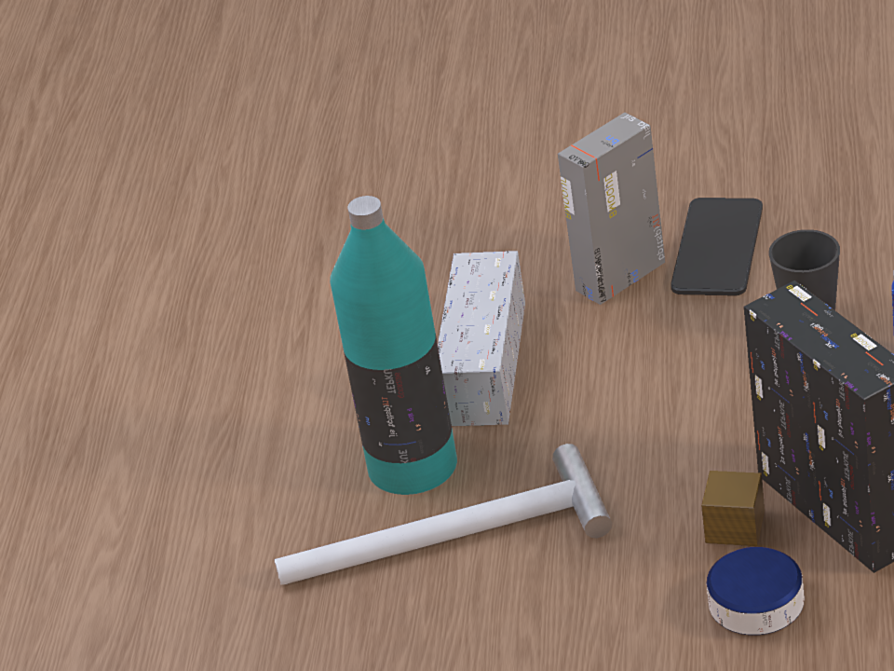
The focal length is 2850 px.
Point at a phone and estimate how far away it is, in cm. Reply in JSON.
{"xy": [717, 246], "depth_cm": 296.0}
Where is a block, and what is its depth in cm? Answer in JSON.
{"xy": [733, 508], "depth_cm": 258.5}
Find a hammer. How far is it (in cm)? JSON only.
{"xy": [462, 523], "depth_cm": 265.6}
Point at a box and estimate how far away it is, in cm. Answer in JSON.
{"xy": [481, 336], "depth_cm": 279.5}
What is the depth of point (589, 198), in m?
2.842
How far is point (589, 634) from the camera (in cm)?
254.8
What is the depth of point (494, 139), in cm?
318.5
